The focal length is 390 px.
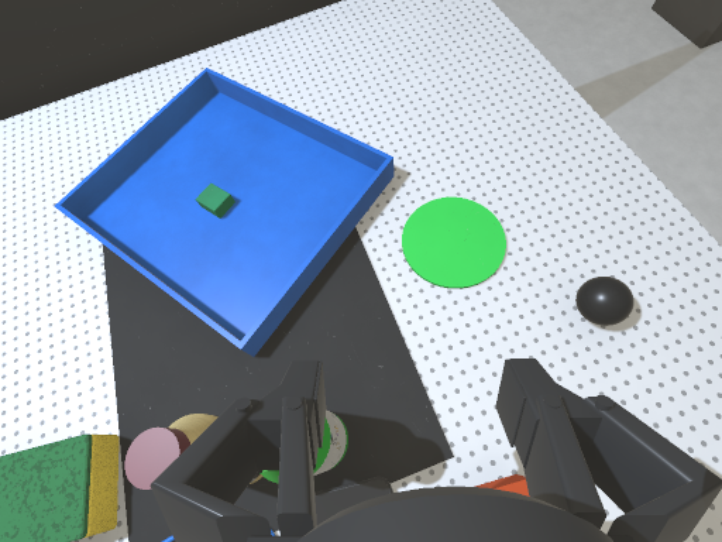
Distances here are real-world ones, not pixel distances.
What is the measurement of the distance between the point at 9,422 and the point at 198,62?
0.48 meters

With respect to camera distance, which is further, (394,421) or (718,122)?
(718,122)

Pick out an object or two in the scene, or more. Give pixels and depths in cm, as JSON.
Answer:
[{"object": "block", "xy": [215, 201], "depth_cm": 41.9}, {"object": "ball", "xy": [604, 301], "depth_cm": 31.8}, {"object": "coaster", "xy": [453, 243], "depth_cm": 39.1}, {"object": "tray", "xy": [265, 220], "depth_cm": 42.2}, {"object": "sponge", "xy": [59, 490], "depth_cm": 29.7}]

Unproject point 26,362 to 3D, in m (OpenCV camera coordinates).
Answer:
(-0.335, 0.091, 0.386)

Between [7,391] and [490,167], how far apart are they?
1.777 ft

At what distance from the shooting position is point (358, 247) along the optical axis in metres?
0.40

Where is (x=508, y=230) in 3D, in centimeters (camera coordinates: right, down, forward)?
(15.1, -4.1, 39.6)

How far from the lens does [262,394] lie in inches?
13.78

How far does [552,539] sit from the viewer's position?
0.201 feet

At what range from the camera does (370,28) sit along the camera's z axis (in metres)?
0.54

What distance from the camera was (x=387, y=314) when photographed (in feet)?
1.21

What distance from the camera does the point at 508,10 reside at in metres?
1.82

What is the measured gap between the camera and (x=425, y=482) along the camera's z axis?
1.023 feet

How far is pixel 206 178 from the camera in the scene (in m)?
0.45

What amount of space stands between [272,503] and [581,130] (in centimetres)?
49.0

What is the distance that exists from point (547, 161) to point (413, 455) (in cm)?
33.4

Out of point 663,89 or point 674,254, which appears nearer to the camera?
point 674,254

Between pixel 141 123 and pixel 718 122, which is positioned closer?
pixel 141 123
